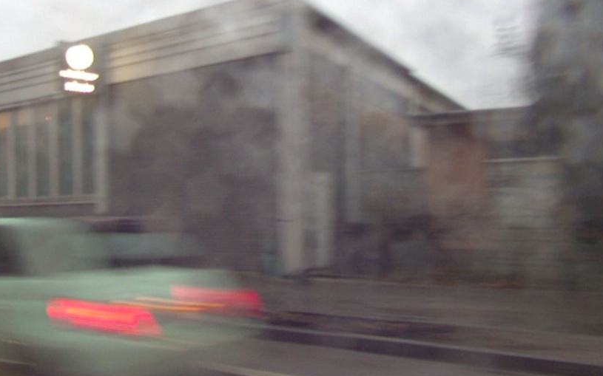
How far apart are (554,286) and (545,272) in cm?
53

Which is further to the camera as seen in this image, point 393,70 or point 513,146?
point 393,70

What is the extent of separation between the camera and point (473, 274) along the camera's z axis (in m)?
15.2

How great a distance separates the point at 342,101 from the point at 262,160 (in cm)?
333

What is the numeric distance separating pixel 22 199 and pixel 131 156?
4.87 metres

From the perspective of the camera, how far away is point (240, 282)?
4578 mm

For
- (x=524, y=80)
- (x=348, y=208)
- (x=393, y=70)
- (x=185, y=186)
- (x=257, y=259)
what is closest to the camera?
(x=257, y=259)

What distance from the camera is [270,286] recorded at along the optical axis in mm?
4857

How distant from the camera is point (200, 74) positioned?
16.7 metres

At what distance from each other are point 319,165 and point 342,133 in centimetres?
186

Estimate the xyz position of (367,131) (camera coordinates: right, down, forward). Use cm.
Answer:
(166, -144, 1974)

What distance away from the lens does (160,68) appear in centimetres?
1746

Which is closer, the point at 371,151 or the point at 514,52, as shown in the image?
the point at 514,52

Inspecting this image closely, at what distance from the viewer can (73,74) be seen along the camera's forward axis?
58.3 ft

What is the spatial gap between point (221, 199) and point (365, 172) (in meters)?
4.72

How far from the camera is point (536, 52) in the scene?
44.5ft

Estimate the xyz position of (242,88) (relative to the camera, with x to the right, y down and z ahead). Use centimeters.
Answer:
(-131, -210, 1600)

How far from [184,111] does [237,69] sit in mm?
1763

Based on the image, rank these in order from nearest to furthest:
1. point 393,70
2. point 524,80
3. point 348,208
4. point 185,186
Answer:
point 524,80
point 185,186
point 348,208
point 393,70

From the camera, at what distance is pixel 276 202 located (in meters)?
15.5

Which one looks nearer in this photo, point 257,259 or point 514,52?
point 257,259

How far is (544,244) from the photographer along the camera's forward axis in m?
12.8

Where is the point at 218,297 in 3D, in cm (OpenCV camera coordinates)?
(-50, 64, 439)
